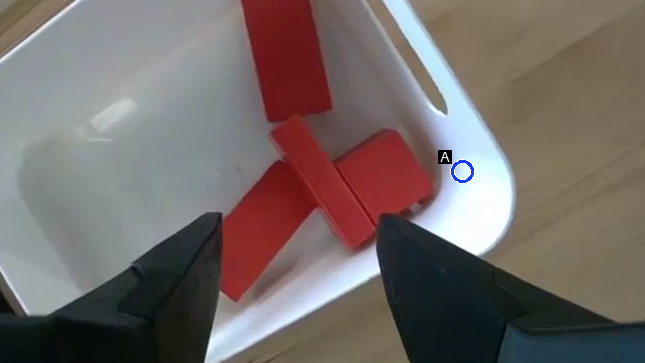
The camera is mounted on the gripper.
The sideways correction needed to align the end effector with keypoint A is 6.4 centimeters to the right.
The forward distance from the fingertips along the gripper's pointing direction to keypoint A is 5.5 centimeters.
